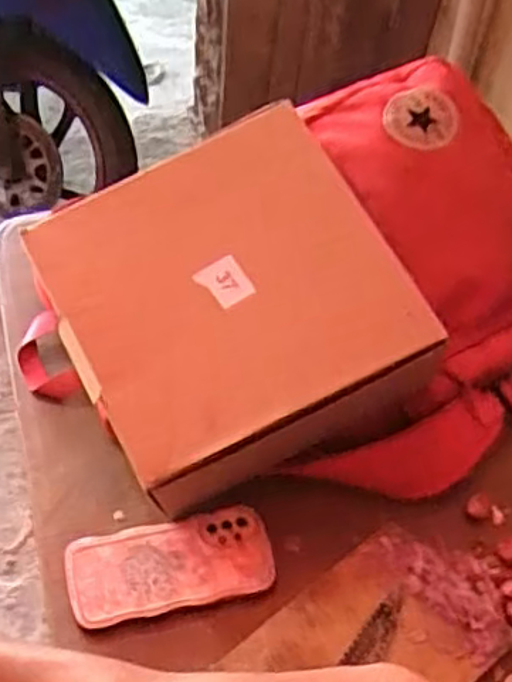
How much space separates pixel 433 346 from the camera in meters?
0.683

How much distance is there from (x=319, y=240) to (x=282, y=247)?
0.029m

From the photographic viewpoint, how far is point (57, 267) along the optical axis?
2.370 feet

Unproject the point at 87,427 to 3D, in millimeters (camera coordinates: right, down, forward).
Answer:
(-160, 82, 805)

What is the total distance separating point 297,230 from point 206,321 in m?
0.101

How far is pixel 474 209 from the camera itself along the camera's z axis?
2.609 feet

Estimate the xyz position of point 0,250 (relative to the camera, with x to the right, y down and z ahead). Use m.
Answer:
(-0.278, -0.098, 0.932)

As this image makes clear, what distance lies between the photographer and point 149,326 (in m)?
0.715

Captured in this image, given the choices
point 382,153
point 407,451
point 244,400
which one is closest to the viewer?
point 244,400

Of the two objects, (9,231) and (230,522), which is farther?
(9,231)

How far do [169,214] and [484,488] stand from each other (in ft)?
1.206

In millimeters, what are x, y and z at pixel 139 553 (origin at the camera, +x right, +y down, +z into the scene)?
(-98, 180, 713)

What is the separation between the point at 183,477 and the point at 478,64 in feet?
3.773

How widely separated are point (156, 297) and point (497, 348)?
0.322 metres

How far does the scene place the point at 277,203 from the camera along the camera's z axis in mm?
706

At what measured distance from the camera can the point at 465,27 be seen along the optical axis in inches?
65.46

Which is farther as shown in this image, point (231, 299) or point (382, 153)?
point (382, 153)

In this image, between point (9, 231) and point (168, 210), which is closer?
point (168, 210)

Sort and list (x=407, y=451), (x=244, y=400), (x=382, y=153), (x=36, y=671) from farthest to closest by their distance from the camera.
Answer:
(x=382, y=153), (x=407, y=451), (x=244, y=400), (x=36, y=671)

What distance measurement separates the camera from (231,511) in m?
0.740

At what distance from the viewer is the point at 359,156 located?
858 millimetres

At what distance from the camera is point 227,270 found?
2.331 ft

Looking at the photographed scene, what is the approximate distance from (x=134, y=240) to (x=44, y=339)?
18.0cm
